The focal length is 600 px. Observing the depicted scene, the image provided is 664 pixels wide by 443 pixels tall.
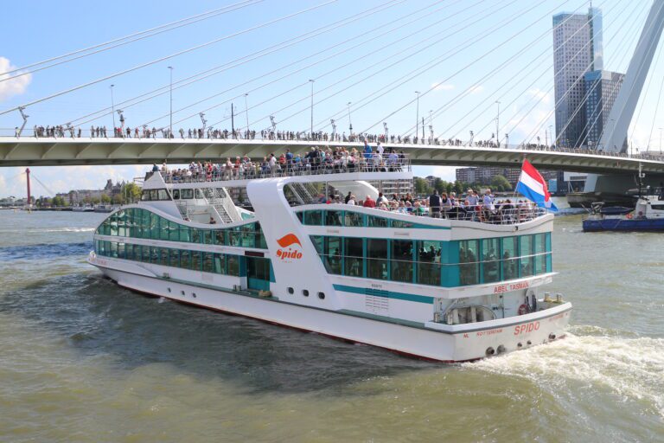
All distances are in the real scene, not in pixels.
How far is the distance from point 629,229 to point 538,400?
42.1 metres

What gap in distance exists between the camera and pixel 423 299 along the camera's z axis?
14.0 meters

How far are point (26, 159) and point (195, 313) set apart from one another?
19.8 meters

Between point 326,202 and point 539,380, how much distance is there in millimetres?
7233

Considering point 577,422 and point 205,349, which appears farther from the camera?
point 205,349

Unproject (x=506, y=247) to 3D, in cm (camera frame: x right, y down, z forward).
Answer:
(418, 63, 1446)

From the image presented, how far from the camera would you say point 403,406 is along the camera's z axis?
1185 cm

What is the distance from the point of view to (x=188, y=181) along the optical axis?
2323 centimetres

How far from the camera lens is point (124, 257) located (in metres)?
24.7

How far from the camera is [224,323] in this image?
727 inches

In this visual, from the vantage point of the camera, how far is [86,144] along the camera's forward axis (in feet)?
113

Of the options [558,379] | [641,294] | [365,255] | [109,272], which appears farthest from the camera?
[109,272]

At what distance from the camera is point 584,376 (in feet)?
42.1

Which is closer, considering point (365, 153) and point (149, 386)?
point (149, 386)

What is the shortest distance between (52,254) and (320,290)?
30.0m

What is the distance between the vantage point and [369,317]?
48.8ft

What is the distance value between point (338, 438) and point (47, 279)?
22.7m

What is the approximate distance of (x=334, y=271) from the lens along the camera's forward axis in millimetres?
15930

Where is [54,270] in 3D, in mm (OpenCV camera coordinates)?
(-14589, 2572, 31703)

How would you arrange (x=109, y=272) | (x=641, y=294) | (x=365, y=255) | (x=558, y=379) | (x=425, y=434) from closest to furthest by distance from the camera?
1. (x=425, y=434)
2. (x=558, y=379)
3. (x=365, y=255)
4. (x=641, y=294)
5. (x=109, y=272)

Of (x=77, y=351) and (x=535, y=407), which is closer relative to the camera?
(x=535, y=407)

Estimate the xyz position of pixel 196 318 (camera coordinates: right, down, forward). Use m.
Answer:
(-4.31, 3.10, 19.19)

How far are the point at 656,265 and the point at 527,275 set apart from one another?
57.0 ft
